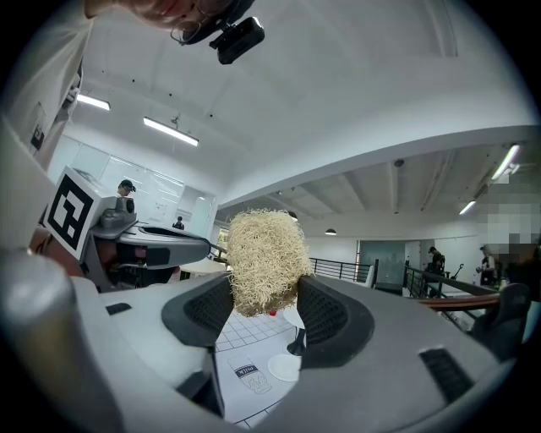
Q: depth from camera for point (180, 251)
A: Around 0.12 m
Q: Out of point (331, 273) and point (161, 257), which is closer in?
A: Point (161, 257)
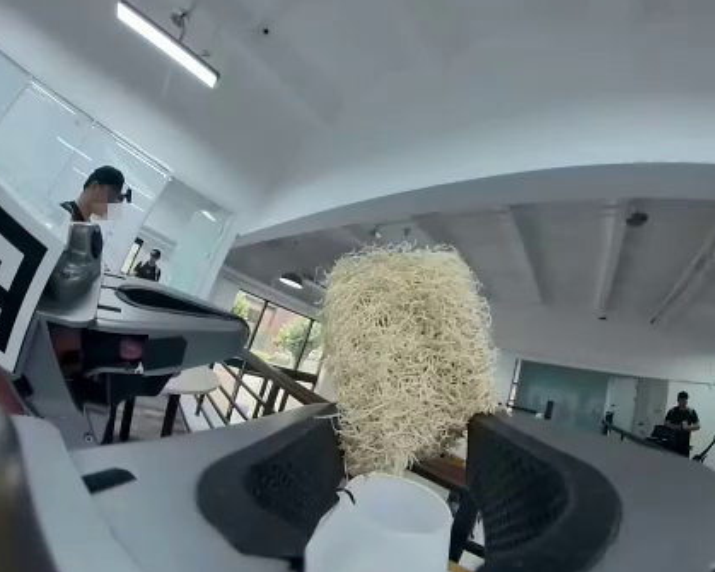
Q: depth from camera for point (267, 299)
A: Around 5.15 m
Q: Out of point (253, 284) and point (395, 186), which is closer in?
A: Point (395, 186)
